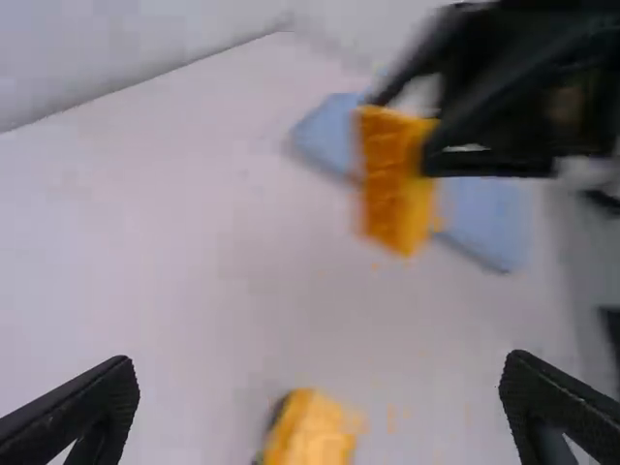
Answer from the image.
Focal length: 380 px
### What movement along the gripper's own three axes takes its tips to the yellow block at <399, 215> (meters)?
0.032 right, 0.013 up and 0.071 forward

